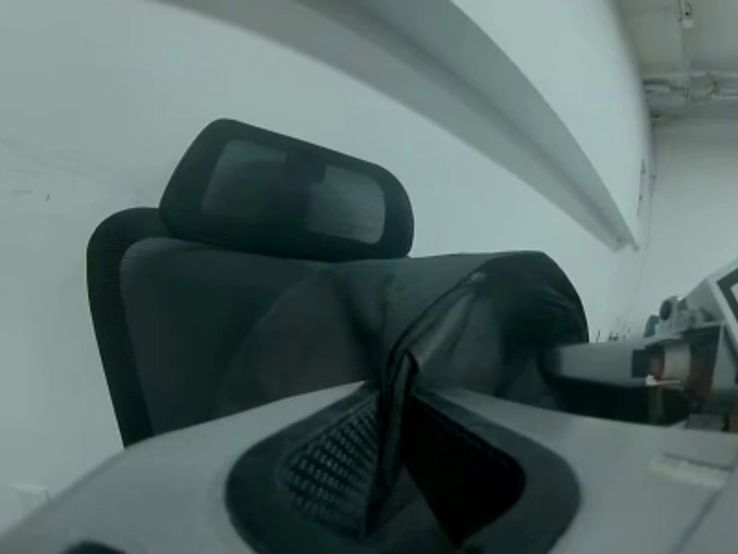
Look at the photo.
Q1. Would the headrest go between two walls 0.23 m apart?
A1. Yes.

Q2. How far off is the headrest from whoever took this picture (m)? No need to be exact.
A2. 0.39

